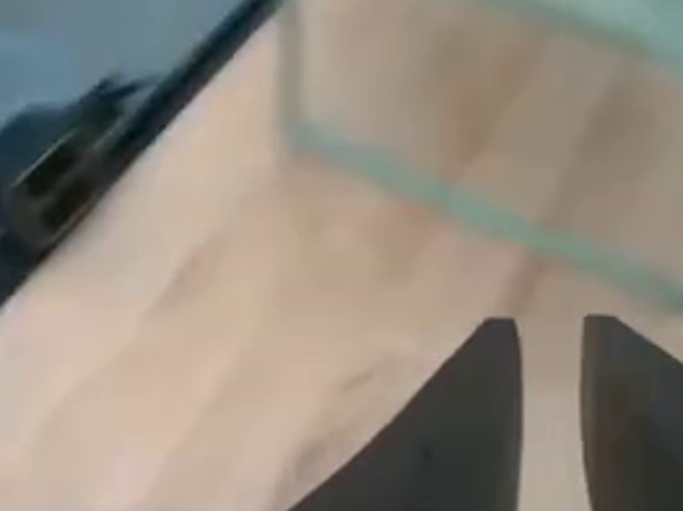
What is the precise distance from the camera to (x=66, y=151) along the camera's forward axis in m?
0.395

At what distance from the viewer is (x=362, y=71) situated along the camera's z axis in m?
0.489

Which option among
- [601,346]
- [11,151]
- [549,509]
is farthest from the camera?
[11,151]

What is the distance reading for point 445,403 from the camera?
7.8cm

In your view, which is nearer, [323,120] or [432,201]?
[432,201]

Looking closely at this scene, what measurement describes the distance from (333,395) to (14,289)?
0.505 feet

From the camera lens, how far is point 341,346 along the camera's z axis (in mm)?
395

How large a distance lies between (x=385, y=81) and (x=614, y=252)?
0.538ft

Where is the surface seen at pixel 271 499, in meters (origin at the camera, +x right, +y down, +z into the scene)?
(-0.026, 0.100, 0.359)

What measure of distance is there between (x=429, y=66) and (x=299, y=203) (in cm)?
12.4

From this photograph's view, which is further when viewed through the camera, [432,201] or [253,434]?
[432,201]

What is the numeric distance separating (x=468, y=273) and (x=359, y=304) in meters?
0.057

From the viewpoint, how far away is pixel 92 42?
5.534 ft

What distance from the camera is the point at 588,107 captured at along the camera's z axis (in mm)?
477

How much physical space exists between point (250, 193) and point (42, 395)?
13.3 cm

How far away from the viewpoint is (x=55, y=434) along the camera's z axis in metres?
0.375

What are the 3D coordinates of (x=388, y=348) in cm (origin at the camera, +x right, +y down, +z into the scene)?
(2.3, 4.3, 39.4)

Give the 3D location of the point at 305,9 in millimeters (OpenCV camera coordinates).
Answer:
(-20, -150, 516)

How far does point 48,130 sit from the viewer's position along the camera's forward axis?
39.2 cm

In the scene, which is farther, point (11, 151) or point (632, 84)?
point (632, 84)

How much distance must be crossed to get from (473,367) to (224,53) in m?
0.434

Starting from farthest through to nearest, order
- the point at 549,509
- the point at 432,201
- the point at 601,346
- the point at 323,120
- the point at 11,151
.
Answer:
the point at 323,120 → the point at 432,201 → the point at 11,151 → the point at 549,509 → the point at 601,346

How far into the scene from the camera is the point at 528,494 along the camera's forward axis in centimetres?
35.8
